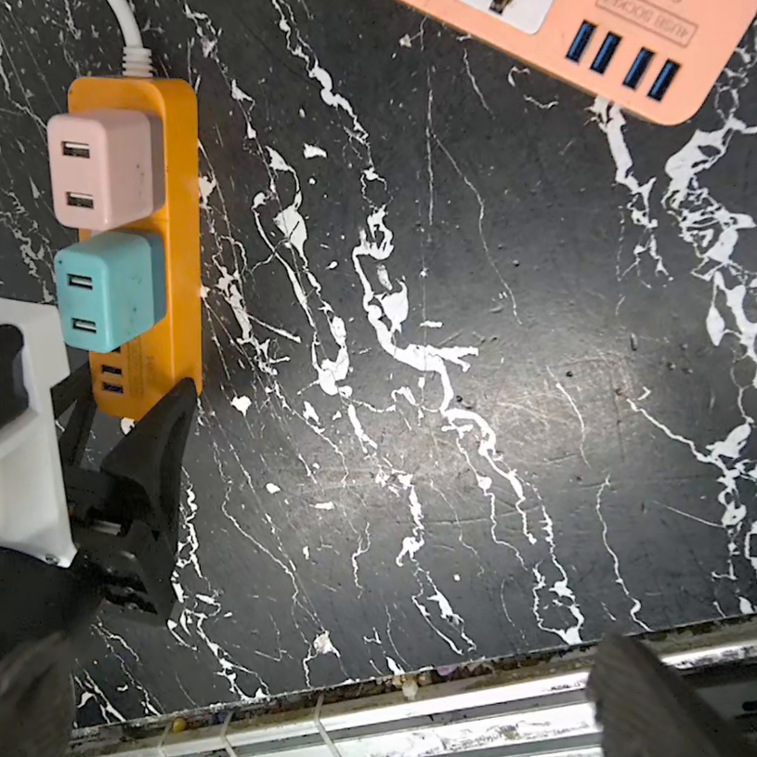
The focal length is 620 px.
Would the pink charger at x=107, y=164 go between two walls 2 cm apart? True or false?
False
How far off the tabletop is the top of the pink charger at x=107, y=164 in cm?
Measured up from the tabletop, the highest point of the pink charger at x=107, y=164 is at 7.8 cm.
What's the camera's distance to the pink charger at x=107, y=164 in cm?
Looking through the camera, the pink charger at x=107, y=164 is about 23.3 cm away.
